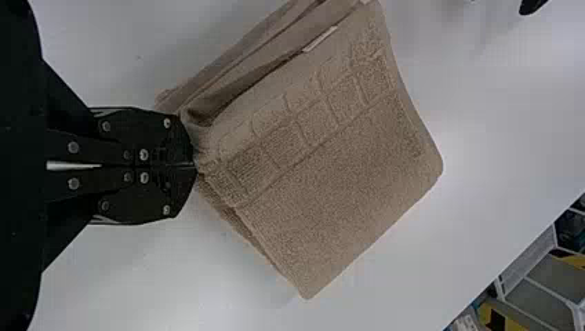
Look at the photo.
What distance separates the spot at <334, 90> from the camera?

21.8 centimeters.

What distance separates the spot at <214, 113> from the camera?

20.1 centimeters.

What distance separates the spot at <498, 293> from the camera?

180.5 centimeters.

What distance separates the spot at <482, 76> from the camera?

32.6 centimeters.

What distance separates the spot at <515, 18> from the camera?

32.7 centimeters.

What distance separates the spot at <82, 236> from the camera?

20.9 centimeters.

